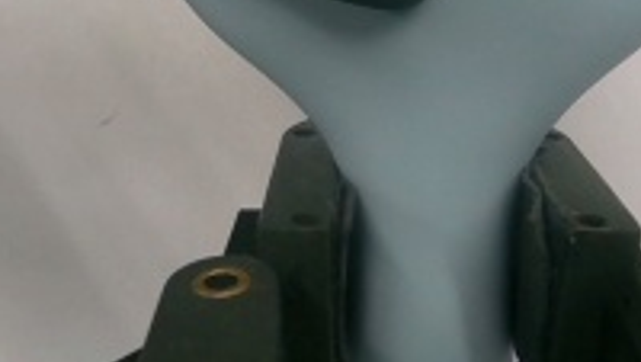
<question>how far is point 155,24 from point 241,312 in real life
Answer in inches. Digits only.</question>
<answer>7.4</answer>
<question>how far is point 248,84 from point 540,203 in real life
Answer in inches. Digits only.</question>
<answer>5.8</answer>
<question>how far is point 229,145 from point 56,206 in real life
Answer in inches. Digits only.</question>
<answer>2.0</answer>
<question>Where along the depth axis is point 540,203, counting from the camera, in inches? Digits only.</question>
<answer>3.3</answer>
